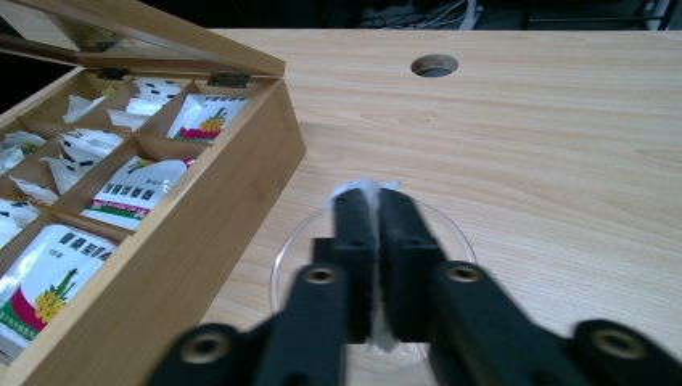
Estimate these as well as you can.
[INFO] the spot at pixel <491, 176> range from camera: 260 mm
[INFO] the spot at pixel <126, 60> depth estimate: 299 mm
[INFO] Euclidean distance the spot at pixel <647, 234> to the spot at pixel <126, 60>: 405 mm
[INFO] the spot at pixel <489, 66> depth: 358 mm
